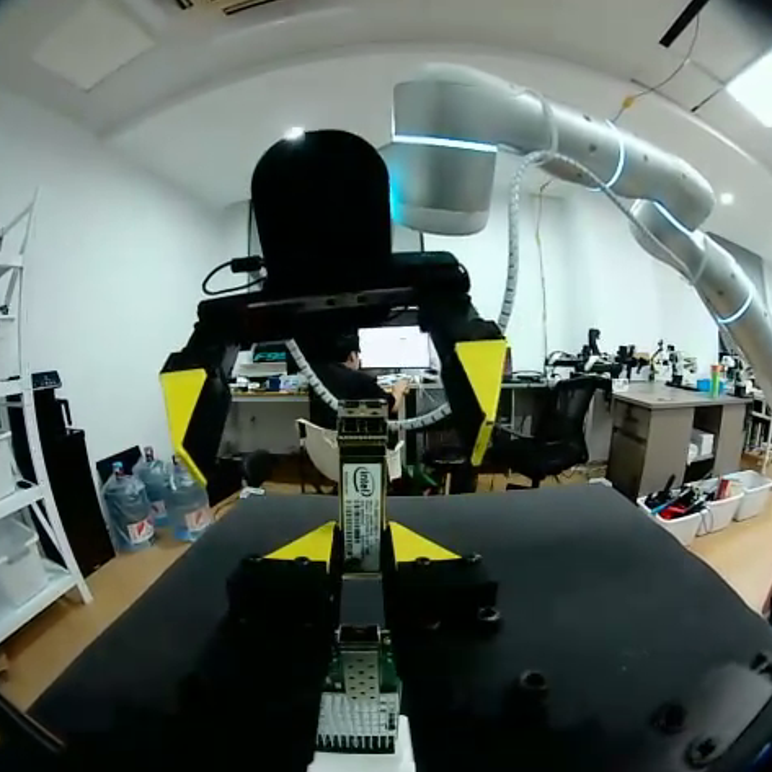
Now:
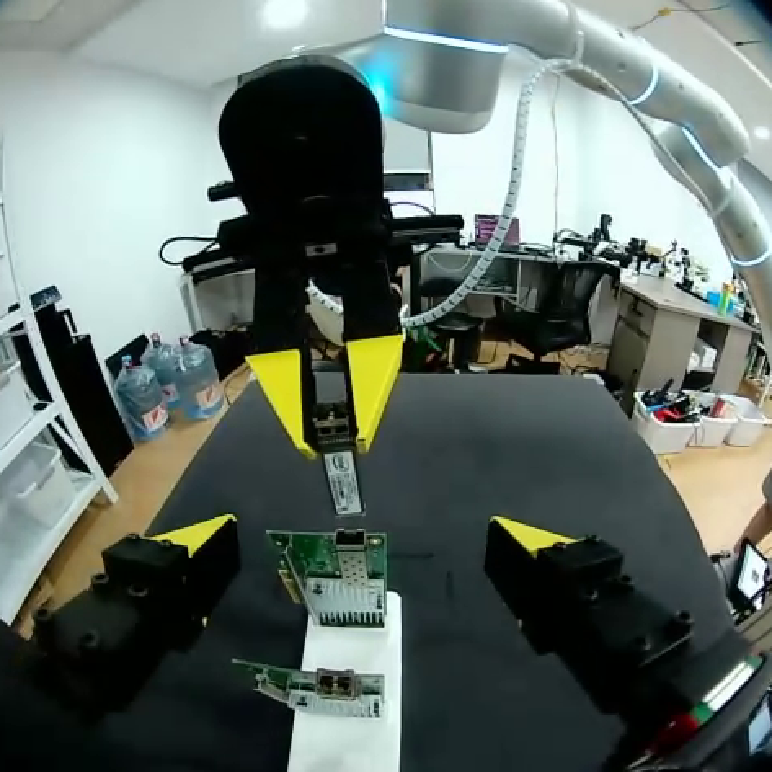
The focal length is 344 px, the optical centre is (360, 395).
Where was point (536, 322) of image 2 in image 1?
[532, 446]
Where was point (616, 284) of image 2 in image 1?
[608, 396]
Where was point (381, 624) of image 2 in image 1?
[391, 749]
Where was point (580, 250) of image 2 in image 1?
[571, 370]
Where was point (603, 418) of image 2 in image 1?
[616, 511]
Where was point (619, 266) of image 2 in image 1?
[610, 378]
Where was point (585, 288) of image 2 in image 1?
[578, 406]
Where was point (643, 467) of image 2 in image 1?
[666, 549]
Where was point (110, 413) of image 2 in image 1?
[94, 516]
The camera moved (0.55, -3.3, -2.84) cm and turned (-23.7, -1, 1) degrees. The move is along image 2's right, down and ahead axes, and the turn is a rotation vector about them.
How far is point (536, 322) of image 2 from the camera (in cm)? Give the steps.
Match in image 1: (532, 446)
Lens distortion: too large to triangulate
Depth by eye ≈ 155.9 cm
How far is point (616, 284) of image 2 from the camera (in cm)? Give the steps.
Match in image 1: (608, 396)
Lens distortion: too large to triangulate
Depth by eye ≈ 152.4 cm
